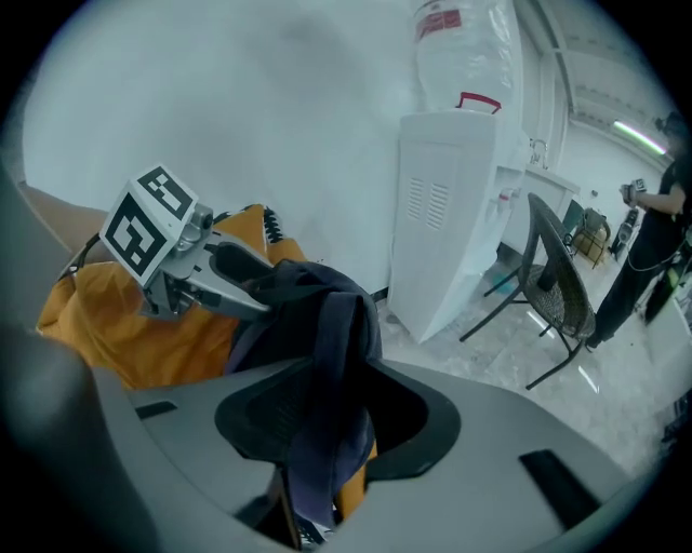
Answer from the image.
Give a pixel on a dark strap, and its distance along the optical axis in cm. (324, 367), 9.2 centimetres
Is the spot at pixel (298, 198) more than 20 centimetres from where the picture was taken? yes
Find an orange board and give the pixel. The camera can't see the orange board from here.
